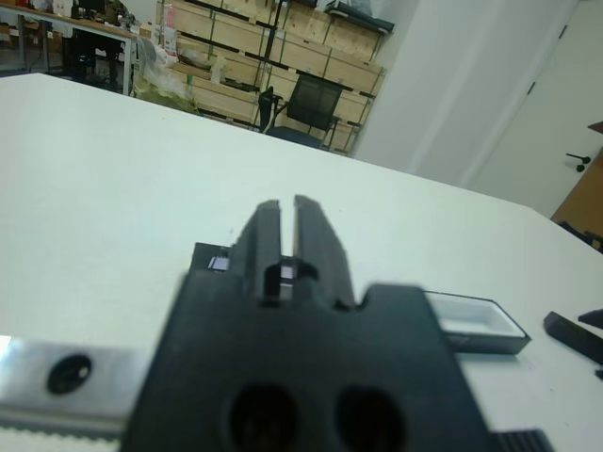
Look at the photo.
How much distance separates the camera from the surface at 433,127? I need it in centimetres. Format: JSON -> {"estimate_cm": 271.7}
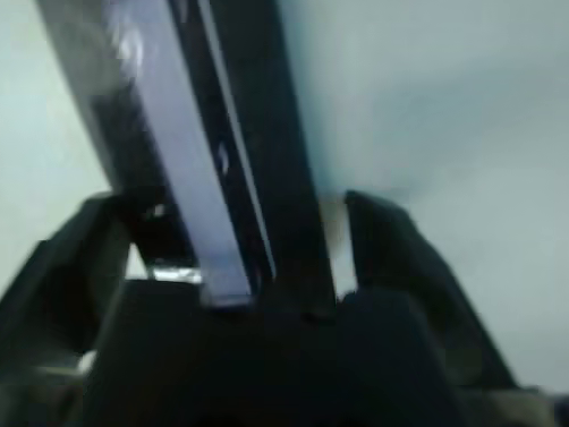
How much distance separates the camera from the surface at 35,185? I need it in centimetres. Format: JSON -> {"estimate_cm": 11.4}
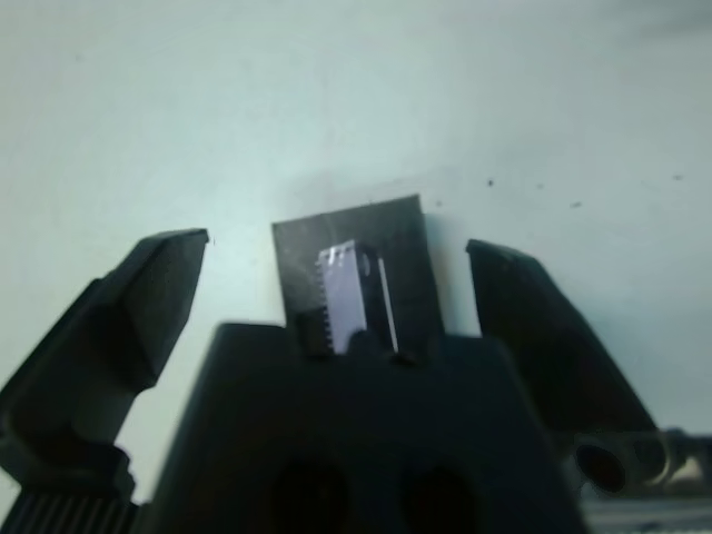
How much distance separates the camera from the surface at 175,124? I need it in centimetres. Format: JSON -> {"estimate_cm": 17.3}
